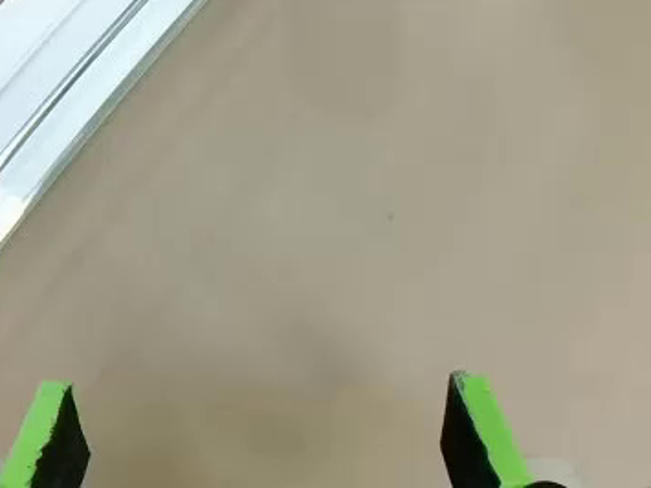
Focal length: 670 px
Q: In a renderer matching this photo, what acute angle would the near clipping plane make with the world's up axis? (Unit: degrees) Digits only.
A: 75
